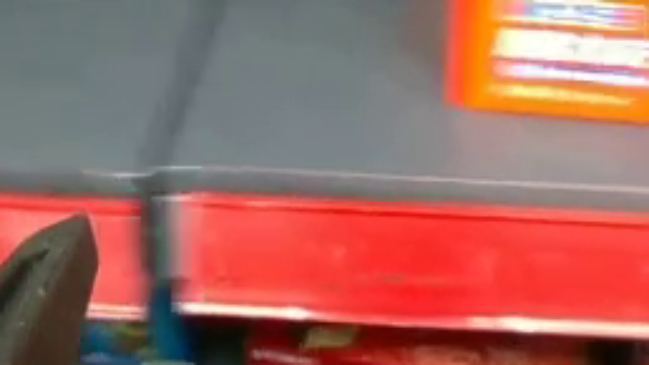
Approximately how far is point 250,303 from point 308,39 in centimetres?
11.2

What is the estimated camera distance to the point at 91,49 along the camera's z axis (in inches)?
12.86

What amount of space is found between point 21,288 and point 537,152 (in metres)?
0.20

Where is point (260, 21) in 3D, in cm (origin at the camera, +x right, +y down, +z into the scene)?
(-2.5, -6.4, 33.9)

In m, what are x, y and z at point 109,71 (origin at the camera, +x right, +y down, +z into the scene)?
(-0.079, -0.040, 0.314)

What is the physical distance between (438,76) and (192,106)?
0.09 m

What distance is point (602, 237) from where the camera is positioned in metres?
0.25

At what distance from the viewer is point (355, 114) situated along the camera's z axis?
28.8cm

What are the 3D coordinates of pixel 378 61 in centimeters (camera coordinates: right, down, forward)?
(2.1, -4.4, 31.3)

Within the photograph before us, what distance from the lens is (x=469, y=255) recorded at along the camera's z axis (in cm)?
25.6

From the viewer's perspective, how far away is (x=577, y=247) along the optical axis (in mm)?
249

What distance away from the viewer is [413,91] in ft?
0.97

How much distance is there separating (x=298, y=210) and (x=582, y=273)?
0.09 metres

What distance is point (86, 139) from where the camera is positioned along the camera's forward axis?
0.28 metres

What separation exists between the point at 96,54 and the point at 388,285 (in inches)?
5.84

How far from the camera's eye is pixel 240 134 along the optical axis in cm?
28.2

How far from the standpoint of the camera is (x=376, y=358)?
0.57 metres

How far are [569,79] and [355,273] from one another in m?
0.09
